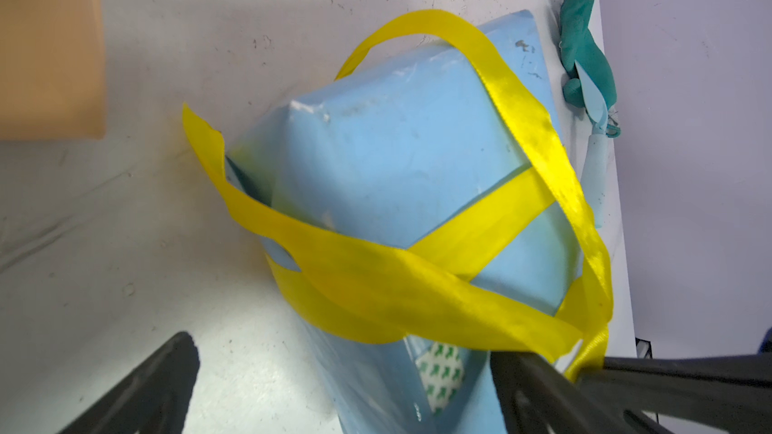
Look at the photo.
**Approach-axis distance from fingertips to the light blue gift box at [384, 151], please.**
1.2 cm

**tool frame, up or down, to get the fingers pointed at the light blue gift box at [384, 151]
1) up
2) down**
1

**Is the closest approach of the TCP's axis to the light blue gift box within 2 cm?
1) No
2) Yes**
1

